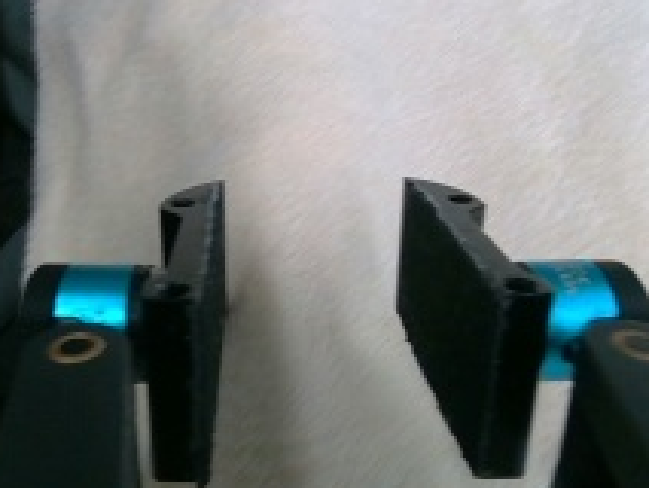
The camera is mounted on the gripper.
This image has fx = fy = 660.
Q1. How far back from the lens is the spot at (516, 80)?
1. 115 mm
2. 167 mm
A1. 2

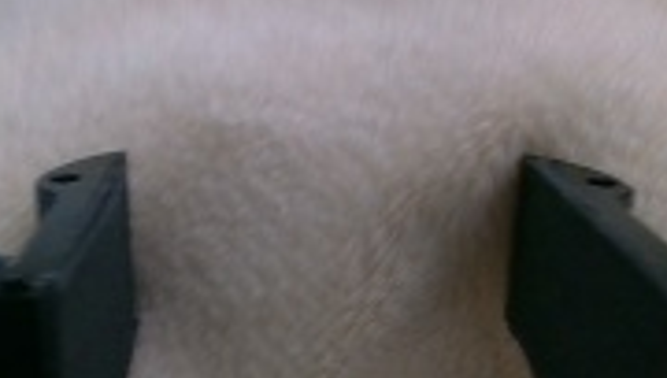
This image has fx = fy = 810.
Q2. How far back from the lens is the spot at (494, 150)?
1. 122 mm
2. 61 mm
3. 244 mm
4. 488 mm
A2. 1

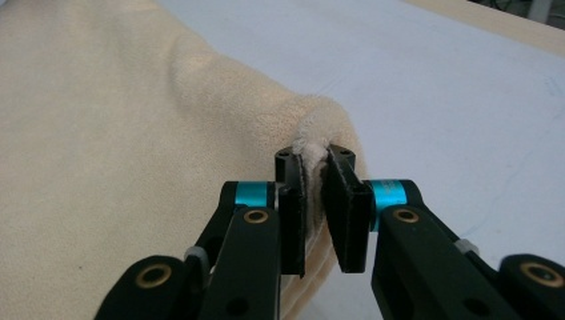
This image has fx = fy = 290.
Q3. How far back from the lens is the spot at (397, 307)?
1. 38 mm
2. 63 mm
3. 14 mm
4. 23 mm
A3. 2

